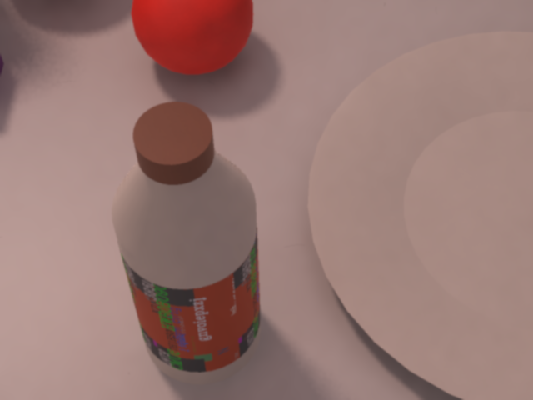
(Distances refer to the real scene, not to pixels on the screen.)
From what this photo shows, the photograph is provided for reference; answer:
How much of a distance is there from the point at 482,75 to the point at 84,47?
9.76 inches

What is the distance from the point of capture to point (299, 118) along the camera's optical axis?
578 mm

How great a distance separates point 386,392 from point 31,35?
32.1cm

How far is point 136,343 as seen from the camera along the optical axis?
49.6 centimetres

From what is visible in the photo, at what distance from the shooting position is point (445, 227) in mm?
529

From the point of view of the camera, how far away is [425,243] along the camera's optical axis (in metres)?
0.523

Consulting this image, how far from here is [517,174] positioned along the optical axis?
54.8 cm

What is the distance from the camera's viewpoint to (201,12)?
546 mm

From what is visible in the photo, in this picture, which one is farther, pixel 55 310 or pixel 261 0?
pixel 261 0

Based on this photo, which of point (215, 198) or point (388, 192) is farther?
point (388, 192)

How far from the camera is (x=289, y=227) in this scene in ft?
1.755

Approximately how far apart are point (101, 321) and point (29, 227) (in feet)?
0.241

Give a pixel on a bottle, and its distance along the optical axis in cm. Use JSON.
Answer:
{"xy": [189, 247], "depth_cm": 38.3}

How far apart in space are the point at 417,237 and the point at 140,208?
19.6cm

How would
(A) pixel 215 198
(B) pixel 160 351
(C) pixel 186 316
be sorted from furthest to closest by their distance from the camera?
(B) pixel 160 351
(C) pixel 186 316
(A) pixel 215 198

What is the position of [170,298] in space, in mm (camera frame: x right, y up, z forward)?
(-41, -42, 410)

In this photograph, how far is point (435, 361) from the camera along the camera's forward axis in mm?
474

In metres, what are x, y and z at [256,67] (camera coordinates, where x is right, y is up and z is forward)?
(-0.006, 0.083, 0.601)
